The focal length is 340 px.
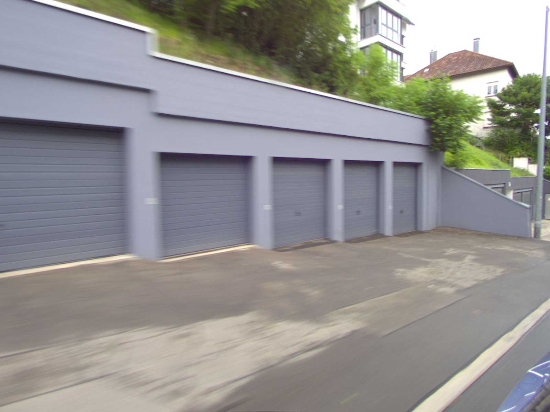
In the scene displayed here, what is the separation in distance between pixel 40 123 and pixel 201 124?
2870 millimetres

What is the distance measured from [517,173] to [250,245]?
893 inches

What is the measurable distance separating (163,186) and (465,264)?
22.4ft

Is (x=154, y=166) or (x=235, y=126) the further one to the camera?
(x=235, y=126)

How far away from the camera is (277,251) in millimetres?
8011

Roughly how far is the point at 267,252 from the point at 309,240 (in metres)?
2.39

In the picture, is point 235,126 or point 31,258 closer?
point 31,258

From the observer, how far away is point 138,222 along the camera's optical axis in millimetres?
6336

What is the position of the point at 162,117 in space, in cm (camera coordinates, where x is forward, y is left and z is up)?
(658, 220, 166)

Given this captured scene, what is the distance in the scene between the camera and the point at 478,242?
37.0ft

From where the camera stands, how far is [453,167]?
15.3 meters

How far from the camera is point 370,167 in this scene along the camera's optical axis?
11970 mm

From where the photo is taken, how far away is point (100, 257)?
6134mm

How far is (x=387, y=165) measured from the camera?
12177 mm

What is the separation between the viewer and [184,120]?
6.87m

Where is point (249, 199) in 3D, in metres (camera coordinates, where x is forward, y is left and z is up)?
(8.41, 0.65, 0.16)

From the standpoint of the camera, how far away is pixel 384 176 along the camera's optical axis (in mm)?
12236

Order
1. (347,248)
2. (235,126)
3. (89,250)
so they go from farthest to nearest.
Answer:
(347,248)
(235,126)
(89,250)

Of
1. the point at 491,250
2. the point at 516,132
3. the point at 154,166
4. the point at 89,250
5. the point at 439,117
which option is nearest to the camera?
the point at 89,250

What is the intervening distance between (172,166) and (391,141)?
834 centimetres

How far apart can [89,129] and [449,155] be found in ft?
58.0

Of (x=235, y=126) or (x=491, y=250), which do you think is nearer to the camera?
(x=235, y=126)

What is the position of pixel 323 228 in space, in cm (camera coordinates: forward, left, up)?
(1043, -148, -66)
